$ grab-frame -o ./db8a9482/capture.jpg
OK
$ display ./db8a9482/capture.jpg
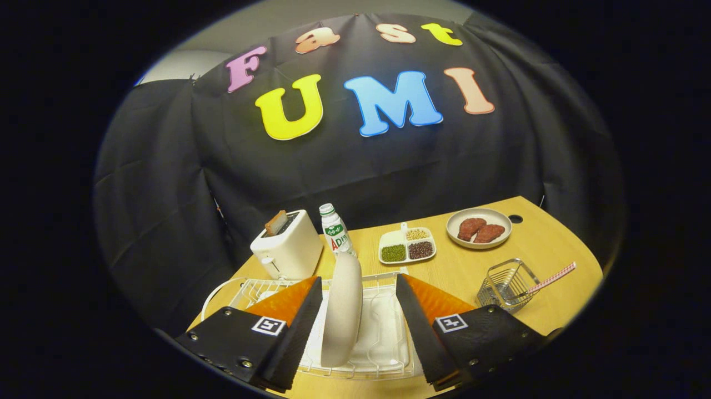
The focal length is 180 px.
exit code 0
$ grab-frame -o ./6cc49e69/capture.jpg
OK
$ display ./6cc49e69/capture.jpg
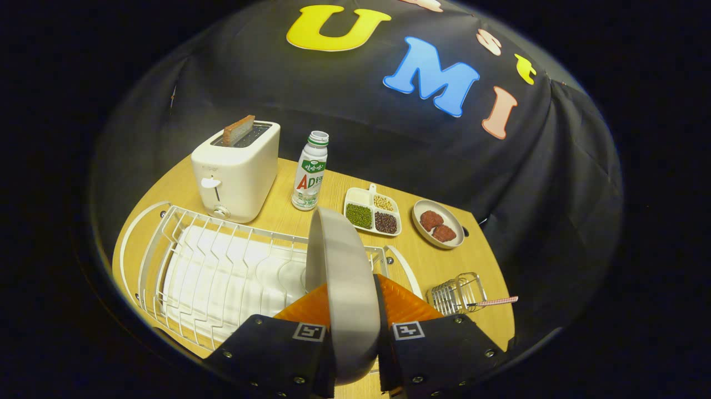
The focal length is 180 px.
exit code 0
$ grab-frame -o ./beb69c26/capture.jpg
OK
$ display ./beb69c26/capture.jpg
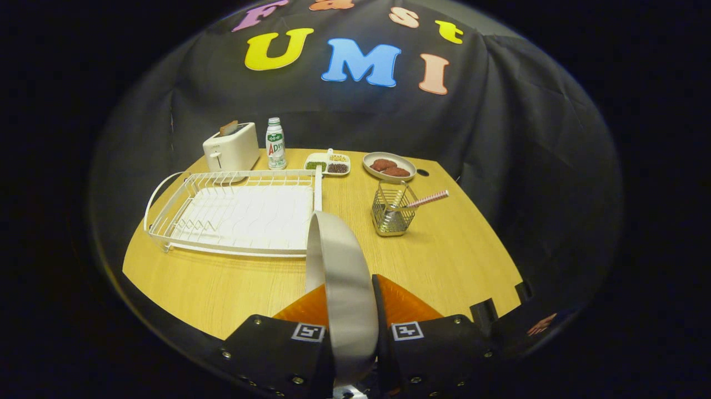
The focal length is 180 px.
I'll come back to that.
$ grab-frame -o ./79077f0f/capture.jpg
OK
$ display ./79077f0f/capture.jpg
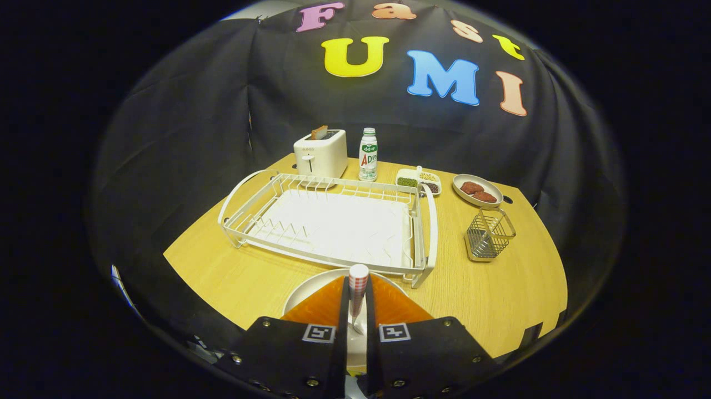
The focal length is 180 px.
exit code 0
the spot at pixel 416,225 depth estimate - 0.355 m.
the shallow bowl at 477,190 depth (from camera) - 0.519 m.
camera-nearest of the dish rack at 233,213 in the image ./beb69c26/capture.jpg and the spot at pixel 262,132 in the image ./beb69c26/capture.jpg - The dish rack at 233,213 in the image ./beb69c26/capture.jpg.
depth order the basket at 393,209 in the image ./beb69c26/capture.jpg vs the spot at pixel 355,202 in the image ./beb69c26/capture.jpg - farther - The spot at pixel 355,202 in the image ./beb69c26/capture.jpg.
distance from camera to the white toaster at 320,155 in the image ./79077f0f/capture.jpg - 0.455 m.
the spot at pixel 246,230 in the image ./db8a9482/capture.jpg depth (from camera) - 0.763 m.
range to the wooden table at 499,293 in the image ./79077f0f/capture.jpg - 0.220 m.
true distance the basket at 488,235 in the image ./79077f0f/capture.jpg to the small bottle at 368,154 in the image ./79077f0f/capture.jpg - 0.398 m.
